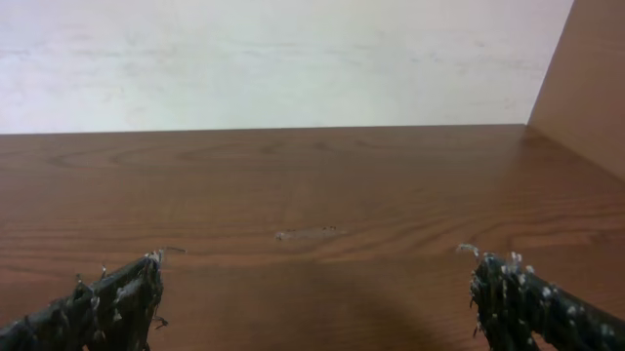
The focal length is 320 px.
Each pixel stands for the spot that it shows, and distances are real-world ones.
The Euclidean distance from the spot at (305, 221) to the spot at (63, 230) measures 27.9 cm.
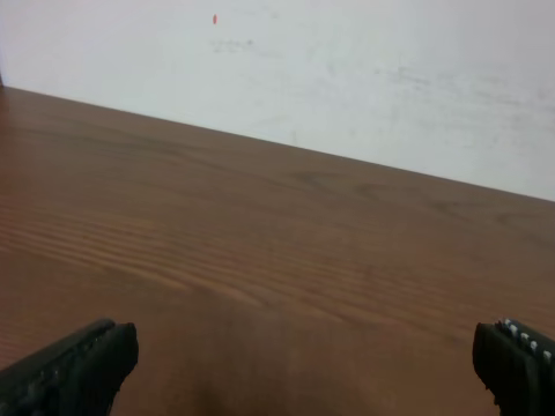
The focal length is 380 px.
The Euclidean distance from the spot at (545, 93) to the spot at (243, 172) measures 46.1 cm.
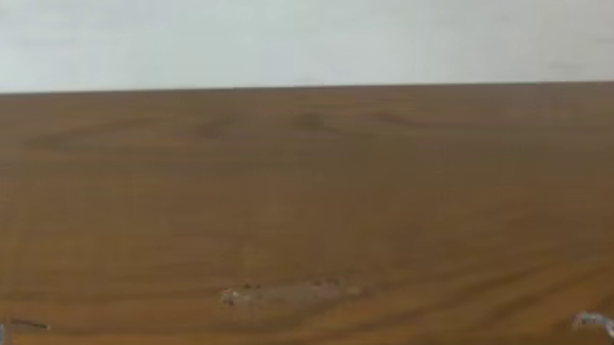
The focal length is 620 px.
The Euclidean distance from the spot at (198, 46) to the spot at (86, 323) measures 33.7 cm.
